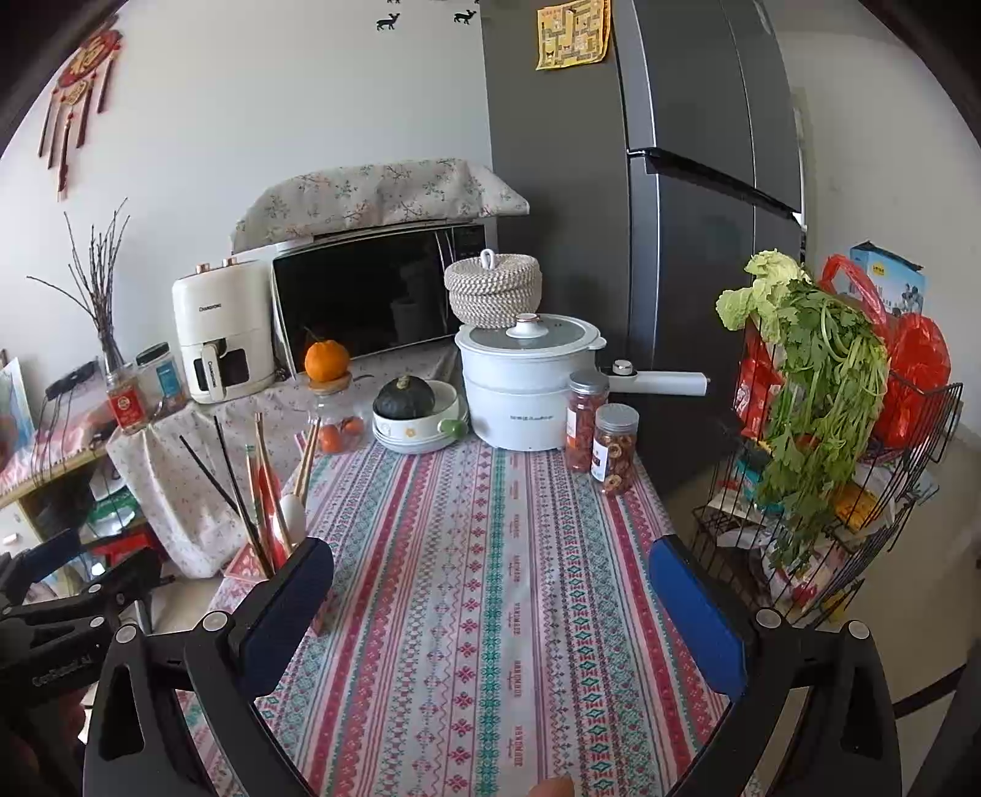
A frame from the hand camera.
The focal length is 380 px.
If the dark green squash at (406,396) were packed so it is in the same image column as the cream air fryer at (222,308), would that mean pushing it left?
yes
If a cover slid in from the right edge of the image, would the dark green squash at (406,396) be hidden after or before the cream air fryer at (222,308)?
before
